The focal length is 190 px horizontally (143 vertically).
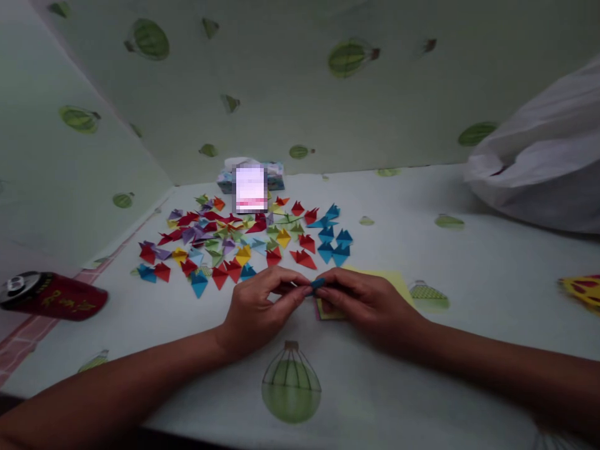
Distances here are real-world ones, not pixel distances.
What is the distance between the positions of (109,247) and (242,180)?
1.253 feet

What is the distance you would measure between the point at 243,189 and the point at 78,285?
39.4 cm

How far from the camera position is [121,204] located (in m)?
0.413

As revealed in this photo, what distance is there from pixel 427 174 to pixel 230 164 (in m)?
0.492

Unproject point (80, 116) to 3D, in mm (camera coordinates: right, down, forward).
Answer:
(-438, -291, 326)

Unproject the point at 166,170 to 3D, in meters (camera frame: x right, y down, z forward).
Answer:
(-0.417, -0.227, 0.551)

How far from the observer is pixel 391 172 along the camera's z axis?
1.816 feet

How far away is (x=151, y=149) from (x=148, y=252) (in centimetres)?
42.4

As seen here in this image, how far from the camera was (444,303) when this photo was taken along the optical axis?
0.281 m

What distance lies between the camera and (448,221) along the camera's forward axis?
402 mm

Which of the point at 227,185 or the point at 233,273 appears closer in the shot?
the point at 233,273

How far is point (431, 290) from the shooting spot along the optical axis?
0.293 m

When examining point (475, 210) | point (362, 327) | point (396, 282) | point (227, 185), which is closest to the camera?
point (362, 327)

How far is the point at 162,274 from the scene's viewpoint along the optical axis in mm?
319

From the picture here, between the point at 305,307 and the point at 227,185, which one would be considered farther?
the point at 227,185

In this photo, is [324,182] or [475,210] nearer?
[475,210]

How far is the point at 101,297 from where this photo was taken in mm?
272

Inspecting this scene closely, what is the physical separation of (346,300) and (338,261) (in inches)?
4.74

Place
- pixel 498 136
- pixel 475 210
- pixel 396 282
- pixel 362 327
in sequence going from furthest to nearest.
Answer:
pixel 475 210
pixel 498 136
pixel 396 282
pixel 362 327

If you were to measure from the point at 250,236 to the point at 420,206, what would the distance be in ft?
1.154

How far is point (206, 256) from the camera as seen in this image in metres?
0.352

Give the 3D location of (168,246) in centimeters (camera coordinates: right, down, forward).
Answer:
(-28.2, 6.2, 37.3)

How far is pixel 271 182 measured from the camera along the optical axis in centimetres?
49.1
